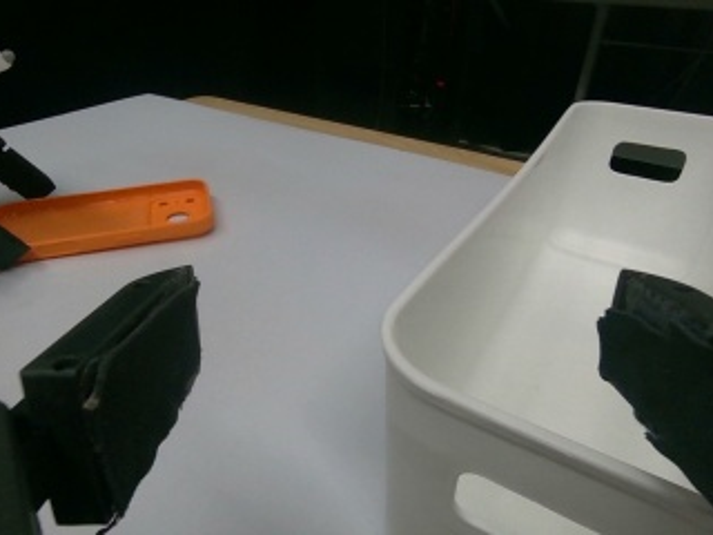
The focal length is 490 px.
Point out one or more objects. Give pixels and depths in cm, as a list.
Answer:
- bin [593,257]: 32.0 cm
- orange case [103,219]: 35.4 cm

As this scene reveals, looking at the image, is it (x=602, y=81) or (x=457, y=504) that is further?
(x=602, y=81)

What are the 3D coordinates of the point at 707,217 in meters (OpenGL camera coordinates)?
(0.206, 0.030, -0.285)

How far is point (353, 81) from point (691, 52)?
1062 millimetres

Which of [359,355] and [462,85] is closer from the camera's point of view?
[359,355]

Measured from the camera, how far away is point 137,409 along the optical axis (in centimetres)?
7.5

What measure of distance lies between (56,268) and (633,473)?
32.8cm

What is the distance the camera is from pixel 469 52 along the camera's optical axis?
180.1cm

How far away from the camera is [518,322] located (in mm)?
264

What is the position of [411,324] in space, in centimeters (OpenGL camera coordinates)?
(1.5, -1.5, -13.1)

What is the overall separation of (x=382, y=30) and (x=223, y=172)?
46.46 inches

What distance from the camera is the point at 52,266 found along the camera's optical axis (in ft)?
1.004

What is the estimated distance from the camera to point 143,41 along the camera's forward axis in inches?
49.91

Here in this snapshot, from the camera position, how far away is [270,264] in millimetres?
314

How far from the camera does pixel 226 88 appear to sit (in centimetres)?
155.8

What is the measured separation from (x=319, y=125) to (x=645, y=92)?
1.492m

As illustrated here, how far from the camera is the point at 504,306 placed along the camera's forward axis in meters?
0.268

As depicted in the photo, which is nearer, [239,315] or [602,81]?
[239,315]
